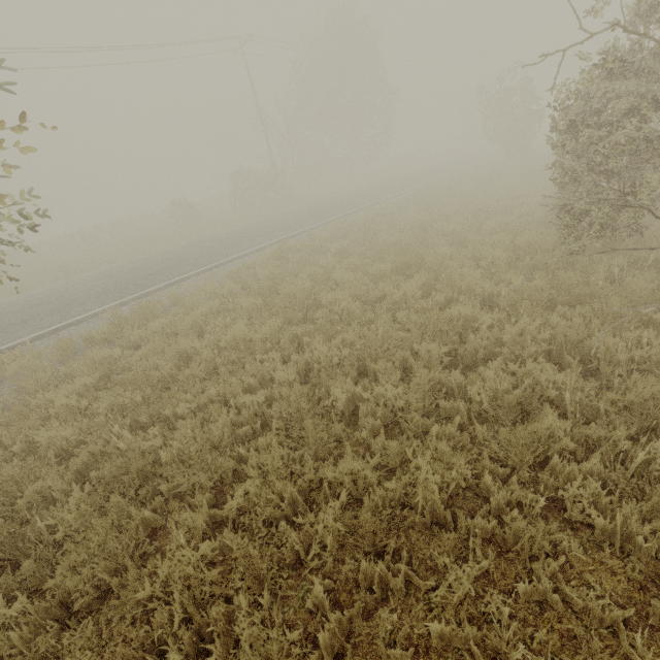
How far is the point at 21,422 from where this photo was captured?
17.5ft

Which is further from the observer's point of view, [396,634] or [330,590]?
[330,590]

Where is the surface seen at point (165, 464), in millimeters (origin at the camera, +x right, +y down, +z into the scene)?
(-2111, 1727, 4234)

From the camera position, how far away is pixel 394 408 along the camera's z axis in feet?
14.4

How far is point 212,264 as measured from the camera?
13.2m

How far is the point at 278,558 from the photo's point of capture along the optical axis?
3059 millimetres

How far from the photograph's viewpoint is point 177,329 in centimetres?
762

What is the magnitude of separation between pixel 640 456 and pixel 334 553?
297 cm

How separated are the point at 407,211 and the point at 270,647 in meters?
14.8

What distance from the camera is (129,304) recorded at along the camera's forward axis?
1088 cm

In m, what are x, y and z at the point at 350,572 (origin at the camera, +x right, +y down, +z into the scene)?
(0.18, 2.13, 2.90)

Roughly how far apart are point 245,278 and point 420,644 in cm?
915

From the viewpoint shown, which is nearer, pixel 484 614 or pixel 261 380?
pixel 484 614

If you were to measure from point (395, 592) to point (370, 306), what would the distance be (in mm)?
5494

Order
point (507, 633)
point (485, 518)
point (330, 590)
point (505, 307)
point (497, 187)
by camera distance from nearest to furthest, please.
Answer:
point (507, 633) < point (330, 590) < point (485, 518) < point (505, 307) < point (497, 187)

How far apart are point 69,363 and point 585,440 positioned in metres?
9.66

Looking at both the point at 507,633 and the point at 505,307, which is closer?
the point at 507,633

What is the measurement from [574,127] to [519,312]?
11.7 feet

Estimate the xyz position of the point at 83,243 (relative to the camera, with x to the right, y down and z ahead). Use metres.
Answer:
(-19.48, -6.79, 26.03)

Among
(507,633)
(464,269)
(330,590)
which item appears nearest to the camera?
(507,633)

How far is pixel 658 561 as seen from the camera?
8.66 ft
